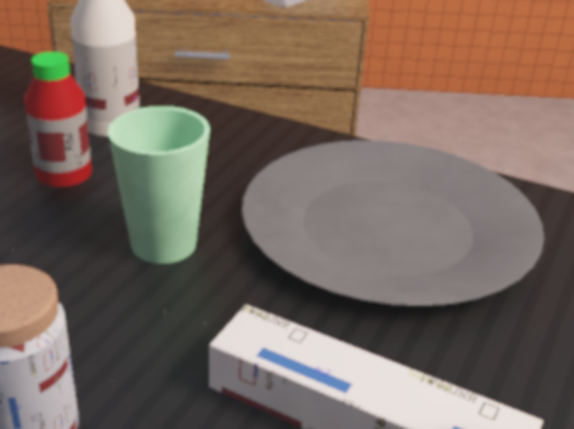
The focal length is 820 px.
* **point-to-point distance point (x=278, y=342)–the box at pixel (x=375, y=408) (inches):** 3.0
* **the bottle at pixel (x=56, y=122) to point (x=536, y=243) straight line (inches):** 15.9
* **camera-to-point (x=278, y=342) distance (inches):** 20.4
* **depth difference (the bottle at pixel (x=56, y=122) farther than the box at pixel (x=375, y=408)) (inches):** 8.5
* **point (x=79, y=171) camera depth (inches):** 28.7
